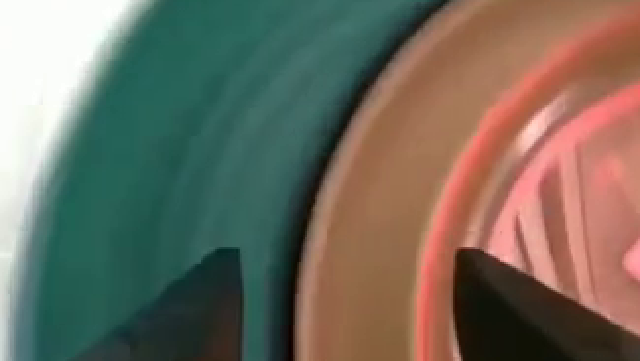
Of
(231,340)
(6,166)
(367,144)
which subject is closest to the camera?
(231,340)

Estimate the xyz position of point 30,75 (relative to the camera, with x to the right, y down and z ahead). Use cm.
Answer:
(-8.5, -3.1, 18.3)

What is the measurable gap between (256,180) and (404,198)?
35 millimetres

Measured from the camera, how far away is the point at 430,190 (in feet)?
0.48

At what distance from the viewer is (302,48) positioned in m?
0.16

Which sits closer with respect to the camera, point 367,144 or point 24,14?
point 367,144

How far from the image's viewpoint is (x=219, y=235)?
15.0cm

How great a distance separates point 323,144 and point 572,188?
6.1 centimetres

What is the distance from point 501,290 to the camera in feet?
0.29

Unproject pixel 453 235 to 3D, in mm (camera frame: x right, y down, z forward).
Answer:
(31, 13, 148)

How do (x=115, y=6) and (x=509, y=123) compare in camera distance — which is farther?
(x=115, y=6)

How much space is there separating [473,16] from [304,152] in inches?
1.98

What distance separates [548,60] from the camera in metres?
0.15

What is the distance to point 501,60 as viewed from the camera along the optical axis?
151 mm

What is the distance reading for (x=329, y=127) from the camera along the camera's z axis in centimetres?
15.6

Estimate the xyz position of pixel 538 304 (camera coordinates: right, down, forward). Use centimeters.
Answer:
(2.8, 1.6, 8.3)

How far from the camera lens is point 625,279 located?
157 millimetres

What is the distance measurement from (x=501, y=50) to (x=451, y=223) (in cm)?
4.2

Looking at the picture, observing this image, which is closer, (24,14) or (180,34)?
(180,34)

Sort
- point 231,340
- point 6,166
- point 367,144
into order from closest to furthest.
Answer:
point 231,340 → point 367,144 → point 6,166

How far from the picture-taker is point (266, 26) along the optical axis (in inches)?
6.11

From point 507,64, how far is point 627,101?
0.113 feet
